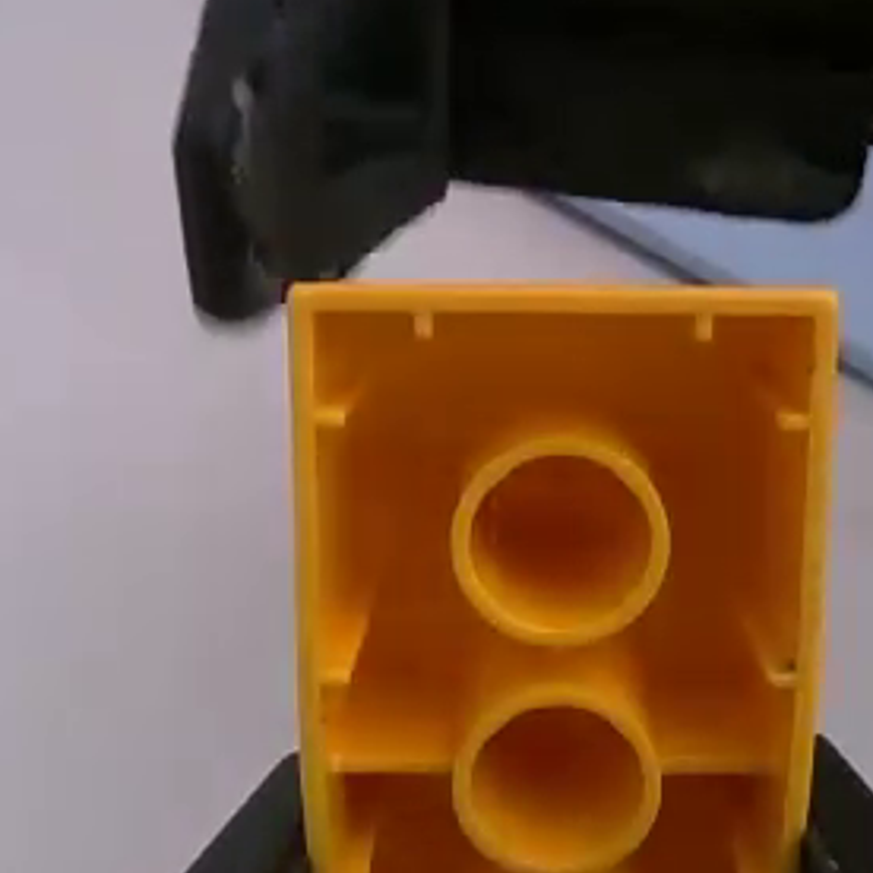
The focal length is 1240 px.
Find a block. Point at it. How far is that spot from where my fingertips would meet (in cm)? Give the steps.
Where the fingertips would meet: at (555, 814), depth ≈ 9.5 cm
Block: at (561, 675), depth ≈ 7.6 cm
Ahead = object depth − fingertip depth = 7.6 − 9.5 = -1.9 cm
Right of the fingertips ≈ 0.0 cm
Down from the fingertips ≈ -1.5 cm
Straight-line distance = √(ahead² + right² + down²) = √((-1.9)² + 0.0² + (-1.5)²) = 2.4 cm
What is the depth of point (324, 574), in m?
0.075
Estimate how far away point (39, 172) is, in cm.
42.0
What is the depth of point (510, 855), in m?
0.075
